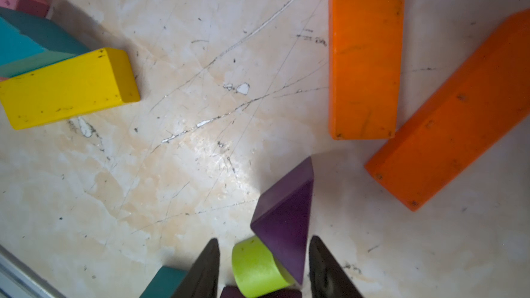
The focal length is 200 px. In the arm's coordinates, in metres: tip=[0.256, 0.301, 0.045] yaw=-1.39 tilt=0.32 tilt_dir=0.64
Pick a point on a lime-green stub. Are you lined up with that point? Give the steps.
Lime-green stub: at (257, 268)
Spot straight below the gripper: (269, 210)
Offset right in the picture: about -0.006 m
Offset up in the picture: about -0.030 m
Picture right, in the arm's axes = (cos(yaw), sin(yaw)) = (cos(-1.39), sin(-1.39)) = (0.180, -0.984)
Picture up, in the arm's axes = (-sin(yaw), cos(yaw)) = (0.984, 0.180)
Move = offset right * picture right + offset up * picture up = -0.006 * (0.180, -0.984) + (-0.030) * (0.984, 0.180) = (-0.031, 0.001) m
Goal = tip + move = (0.256, 0.301) + (-0.031, 0.001) = (0.225, 0.302) m
Distance to move = sqrt((-0.031)^2 + 0.001^2) = 0.031 m
Lined up (within 0.02 m)? 0.031 >= 0.02, so no
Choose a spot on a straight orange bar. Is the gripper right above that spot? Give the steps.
Straight orange bar: at (365, 54)
Spot straight below the gripper: (269, 210)
Offset right in the picture: about 0.046 m
Offset up in the picture: about 0.087 m
Picture right, in the arm's axes = (cos(yaw), sin(yaw)) = (cos(-1.39), sin(-1.39)) = (0.180, -0.984)
Picture up, in the arm's axes = (-sin(yaw), cos(yaw)) = (0.984, 0.180)
Move = offset right * picture right + offset up * picture up = 0.046 * (0.180, -0.984) + 0.087 * (0.984, 0.180) = (0.094, -0.030) m
Goal = tip + move = (0.256, 0.301) + (0.094, -0.030) = (0.350, 0.271) m
Distance to move = sqrt(0.094^2 + (-0.030)^2) = 0.099 m
Lined up (within 0.02 m)? 0.099 >= 0.02, so no
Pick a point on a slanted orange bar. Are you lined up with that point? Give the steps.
Slanted orange bar: at (457, 111)
Spot straight below the gripper: (269, 210)
Offset right in the picture: about 0.088 m
Offset up in the picture: about 0.063 m
Picture right, in the arm's axes = (cos(yaw), sin(yaw)) = (cos(-1.39), sin(-1.39)) = (0.180, -0.984)
Picture up, in the arm's axes = (-sin(yaw), cos(yaw)) = (0.984, 0.180)
Move = offset right * picture right + offset up * picture up = 0.088 * (0.180, -0.984) + 0.063 * (0.984, 0.180) = (0.078, -0.075) m
Goal = tip + move = (0.256, 0.301) + (0.078, -0.075) = (0.334, 0.226) m
Distance to move = sqrt(0.078^2 + (-0.075)^2) = 0.108 m
Lined up (within 0.02 m)? 0.108 >= 0.02, so no
